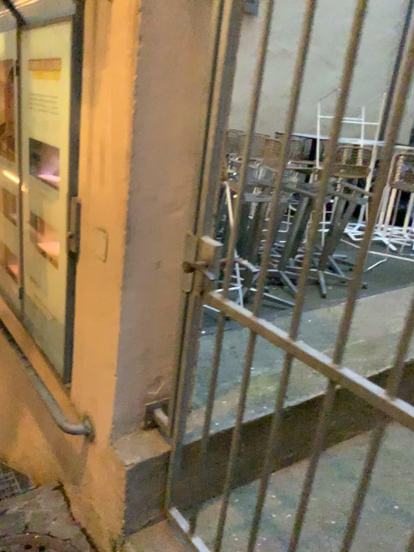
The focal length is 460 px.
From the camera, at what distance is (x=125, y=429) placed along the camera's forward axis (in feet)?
5.12

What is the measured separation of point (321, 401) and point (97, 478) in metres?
0.95

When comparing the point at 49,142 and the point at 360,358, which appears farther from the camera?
the point at 360,358

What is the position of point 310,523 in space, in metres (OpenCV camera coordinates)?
(0.38, 0.93, 1.68)

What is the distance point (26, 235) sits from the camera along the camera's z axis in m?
2.05

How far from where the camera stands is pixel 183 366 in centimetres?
139

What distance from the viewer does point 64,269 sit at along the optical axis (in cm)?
167

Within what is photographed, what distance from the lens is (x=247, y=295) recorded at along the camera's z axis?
2807 mm

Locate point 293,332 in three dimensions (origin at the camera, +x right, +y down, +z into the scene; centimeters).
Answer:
(32, 23, 167)

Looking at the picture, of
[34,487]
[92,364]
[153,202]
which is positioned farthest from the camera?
[34,487]

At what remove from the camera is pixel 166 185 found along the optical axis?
4.45ft

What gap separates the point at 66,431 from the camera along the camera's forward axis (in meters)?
1.68

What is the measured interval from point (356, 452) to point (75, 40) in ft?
6.66

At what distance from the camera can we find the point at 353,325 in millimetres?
2445

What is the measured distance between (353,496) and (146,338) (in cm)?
111

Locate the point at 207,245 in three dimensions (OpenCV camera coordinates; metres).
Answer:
(0.00, -0.07, 1.26)

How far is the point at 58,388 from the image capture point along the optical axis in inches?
71.2

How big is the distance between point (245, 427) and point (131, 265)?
84 centimetres

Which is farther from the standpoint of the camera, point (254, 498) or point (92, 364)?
point (254, 498)

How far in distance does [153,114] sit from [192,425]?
1.06 metres

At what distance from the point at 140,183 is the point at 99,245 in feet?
0.85

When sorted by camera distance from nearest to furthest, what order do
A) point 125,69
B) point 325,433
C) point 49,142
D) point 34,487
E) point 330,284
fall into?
point 125,69 → point 49,142 → point 325,433 → point 34,487 → point 330,284
